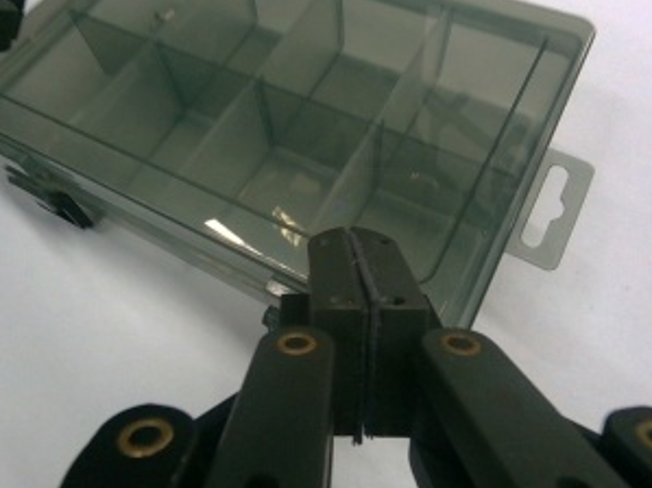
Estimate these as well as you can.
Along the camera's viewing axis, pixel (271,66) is 7.6 inches out.
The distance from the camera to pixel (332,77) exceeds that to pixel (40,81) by 1.3 inches.
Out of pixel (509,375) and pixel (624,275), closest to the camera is pixel (509,375).
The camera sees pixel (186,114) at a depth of 8.6 inches.
